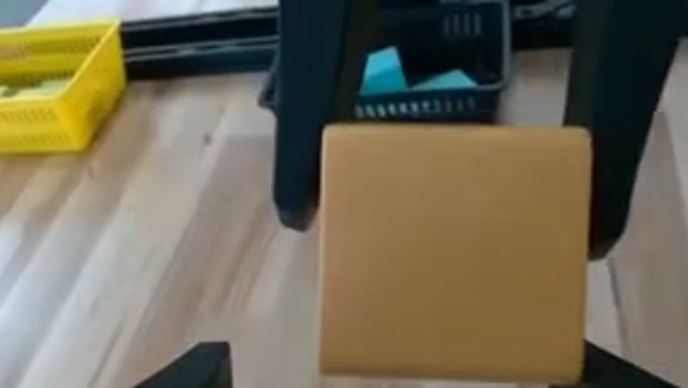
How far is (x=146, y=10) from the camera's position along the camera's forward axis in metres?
0.754

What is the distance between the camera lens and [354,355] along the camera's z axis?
0.327ft

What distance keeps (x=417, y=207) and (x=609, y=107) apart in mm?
36

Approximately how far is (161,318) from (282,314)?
7.1 centimetres

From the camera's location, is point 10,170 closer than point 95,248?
No

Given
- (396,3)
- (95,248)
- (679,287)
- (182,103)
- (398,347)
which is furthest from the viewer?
(182,103)

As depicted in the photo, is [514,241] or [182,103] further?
[182,103]

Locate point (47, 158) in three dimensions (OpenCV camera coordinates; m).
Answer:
(-0.223, -0.026, 0.588)

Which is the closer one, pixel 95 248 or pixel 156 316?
pixel 156 316

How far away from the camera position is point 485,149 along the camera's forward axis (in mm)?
101

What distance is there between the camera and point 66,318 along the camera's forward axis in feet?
1.474

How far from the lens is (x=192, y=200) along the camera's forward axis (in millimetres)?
515

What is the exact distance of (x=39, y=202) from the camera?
1.795ft

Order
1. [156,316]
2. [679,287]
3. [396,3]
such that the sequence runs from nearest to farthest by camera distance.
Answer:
[679,287], [156,316], [396,3]

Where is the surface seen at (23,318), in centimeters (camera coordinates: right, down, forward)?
(-19.0, 7.4, 45.6)

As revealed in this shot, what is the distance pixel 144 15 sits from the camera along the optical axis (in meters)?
0.746

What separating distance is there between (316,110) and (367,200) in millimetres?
25

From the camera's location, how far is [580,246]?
0.100 metres

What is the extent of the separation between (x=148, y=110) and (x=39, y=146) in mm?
86

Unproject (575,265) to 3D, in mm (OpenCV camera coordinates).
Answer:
(29, 9, 99)

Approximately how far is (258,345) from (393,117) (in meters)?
0.170

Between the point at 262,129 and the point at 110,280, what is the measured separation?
158 millimetres

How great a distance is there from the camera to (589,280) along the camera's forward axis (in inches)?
15.85
